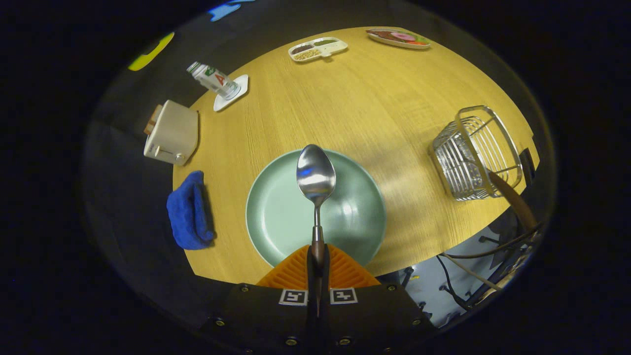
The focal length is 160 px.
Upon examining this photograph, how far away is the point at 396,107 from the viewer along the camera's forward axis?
8.70 inches

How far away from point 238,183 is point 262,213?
0.09m

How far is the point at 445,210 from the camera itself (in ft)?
0.58

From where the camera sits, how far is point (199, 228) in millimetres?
245

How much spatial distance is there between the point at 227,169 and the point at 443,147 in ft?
1.21

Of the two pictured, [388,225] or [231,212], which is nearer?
[388,225]

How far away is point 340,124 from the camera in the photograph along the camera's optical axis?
9.55 inches

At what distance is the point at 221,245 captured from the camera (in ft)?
0.90

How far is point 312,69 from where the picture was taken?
288 mm

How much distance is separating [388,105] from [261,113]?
0.25m

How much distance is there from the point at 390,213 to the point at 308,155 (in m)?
0.14

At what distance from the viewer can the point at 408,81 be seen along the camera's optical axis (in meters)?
0.22

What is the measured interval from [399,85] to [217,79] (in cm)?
40.9

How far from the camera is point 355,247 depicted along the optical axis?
19.1 cm

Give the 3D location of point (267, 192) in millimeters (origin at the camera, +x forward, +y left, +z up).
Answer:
(244, 81, -15)

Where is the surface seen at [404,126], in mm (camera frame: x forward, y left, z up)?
(213, -132, 103)

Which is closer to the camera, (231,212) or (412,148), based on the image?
(412,148)

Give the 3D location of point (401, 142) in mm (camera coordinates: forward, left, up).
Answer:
(211, -121, 70)

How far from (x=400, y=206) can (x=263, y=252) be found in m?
0.21

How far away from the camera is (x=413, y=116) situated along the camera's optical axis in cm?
21.1
